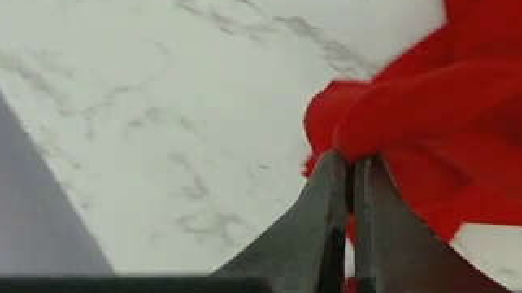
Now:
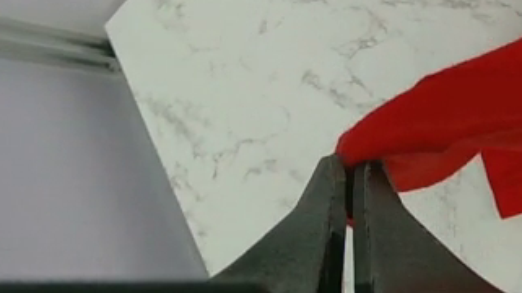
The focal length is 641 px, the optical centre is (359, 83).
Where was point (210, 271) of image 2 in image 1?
[104, 250]
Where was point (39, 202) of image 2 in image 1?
out of view
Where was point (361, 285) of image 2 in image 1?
on the gripper
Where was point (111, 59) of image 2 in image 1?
out of view
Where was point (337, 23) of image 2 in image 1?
out of view
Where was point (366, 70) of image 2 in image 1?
out of view
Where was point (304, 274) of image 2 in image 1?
on the gripper
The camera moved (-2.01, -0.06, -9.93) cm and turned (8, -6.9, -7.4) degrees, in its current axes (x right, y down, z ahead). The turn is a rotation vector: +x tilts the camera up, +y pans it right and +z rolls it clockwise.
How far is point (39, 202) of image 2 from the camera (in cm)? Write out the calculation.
Same point in image 1: out of view, so can't triangulate
Depth by eye ~ 57.8 cm
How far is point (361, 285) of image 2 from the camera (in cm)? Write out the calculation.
Same point in image 1: it moves with the camera, so can't triangulate
Depth by eye ~ 7.7 cm
